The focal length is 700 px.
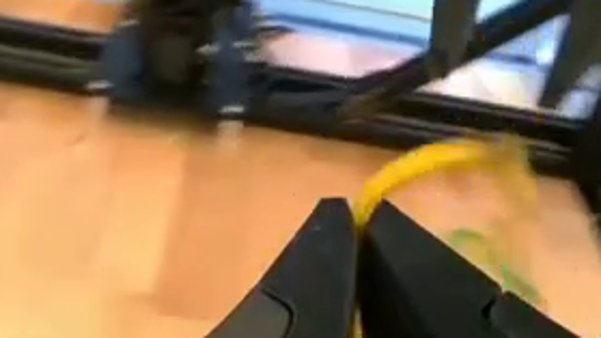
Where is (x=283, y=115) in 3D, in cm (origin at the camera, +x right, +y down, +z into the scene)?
(-1.5, -4.5, 57.6)

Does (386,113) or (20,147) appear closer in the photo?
(20,147)

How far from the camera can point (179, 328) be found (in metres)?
0.408

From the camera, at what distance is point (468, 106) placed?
0.632 m

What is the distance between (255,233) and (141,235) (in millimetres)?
77

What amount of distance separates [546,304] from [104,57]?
0.384 meters

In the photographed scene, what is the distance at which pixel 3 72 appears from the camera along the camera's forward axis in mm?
549

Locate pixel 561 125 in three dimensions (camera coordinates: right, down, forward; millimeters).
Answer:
(231, -39, 630)

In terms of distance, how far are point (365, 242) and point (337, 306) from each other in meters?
0.022

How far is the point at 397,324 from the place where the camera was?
3.12 inches

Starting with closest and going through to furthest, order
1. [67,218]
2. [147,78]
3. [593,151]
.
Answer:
[67,218] < [147,78] < [593,151]

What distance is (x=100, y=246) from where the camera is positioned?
44.1cm

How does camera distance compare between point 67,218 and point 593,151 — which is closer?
point 67,218

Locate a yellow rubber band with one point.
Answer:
(421, 160)

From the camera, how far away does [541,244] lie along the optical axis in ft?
1.770

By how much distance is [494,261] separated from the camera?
51.2cm

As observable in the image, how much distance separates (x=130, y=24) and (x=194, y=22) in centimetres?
10.3

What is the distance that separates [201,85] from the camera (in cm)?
56.4
